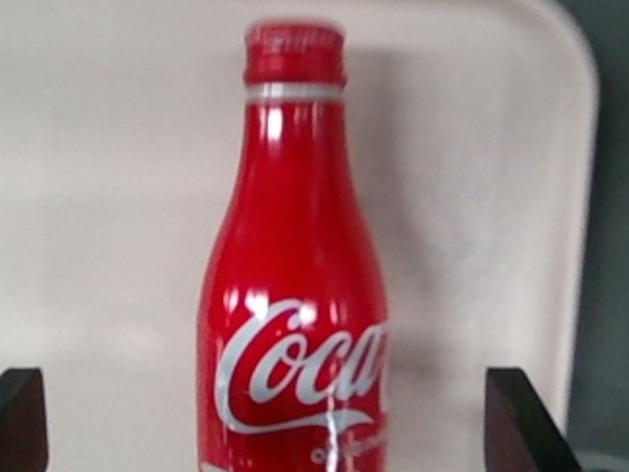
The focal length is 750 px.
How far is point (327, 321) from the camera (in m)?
0.188
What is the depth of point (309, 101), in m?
0.201
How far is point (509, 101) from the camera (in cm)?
23.0
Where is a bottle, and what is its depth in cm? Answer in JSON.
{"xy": [296, 319], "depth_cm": 18.7}
